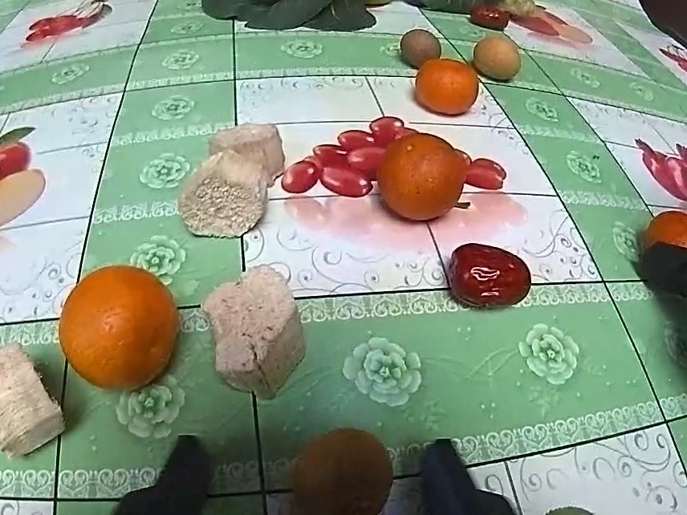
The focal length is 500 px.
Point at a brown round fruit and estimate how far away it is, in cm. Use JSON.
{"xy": [343, 472], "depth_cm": 10.9}
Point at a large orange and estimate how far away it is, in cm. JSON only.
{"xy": [116, 327], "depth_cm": 11.6}
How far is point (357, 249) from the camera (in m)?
0.169
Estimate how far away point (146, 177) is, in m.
0.186
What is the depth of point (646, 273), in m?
0.168
